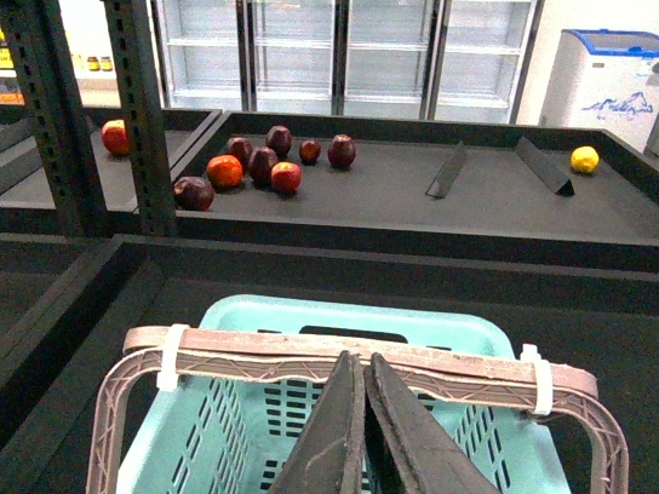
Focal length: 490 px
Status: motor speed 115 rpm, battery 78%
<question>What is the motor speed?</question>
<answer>The motor speed is 115 rpm.</answer>
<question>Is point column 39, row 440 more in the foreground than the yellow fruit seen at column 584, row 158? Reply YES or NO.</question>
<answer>YES</answer>
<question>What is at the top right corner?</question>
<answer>A white container with a blue rim</answer>
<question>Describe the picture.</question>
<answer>A gripper points at a light green shopping basket with a pinkish handle, in front of a dark display stand holding a few fruits, with empty glass-fronted shelves behind.</answer>
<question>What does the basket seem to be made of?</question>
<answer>It seems to be made of plastic.</answer>
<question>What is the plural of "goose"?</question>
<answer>Geese</answer>
